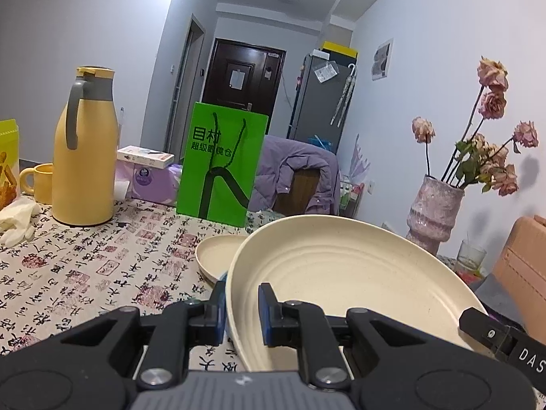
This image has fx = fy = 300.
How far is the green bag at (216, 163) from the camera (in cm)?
72.5
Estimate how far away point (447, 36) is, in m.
1.139
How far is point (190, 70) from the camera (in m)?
3.957
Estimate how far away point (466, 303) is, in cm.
17.8
